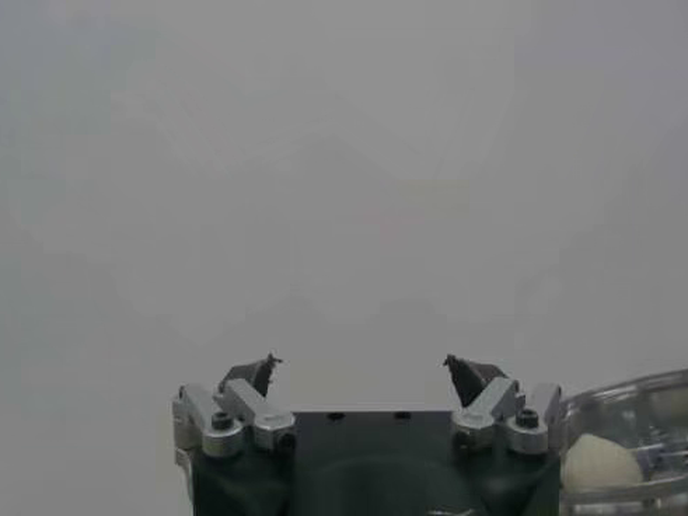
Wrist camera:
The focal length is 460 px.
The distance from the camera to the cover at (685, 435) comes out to 48.4 cm.
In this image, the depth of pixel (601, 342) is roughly 75.0 cm.
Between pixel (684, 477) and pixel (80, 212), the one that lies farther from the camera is pixel (80, 212).
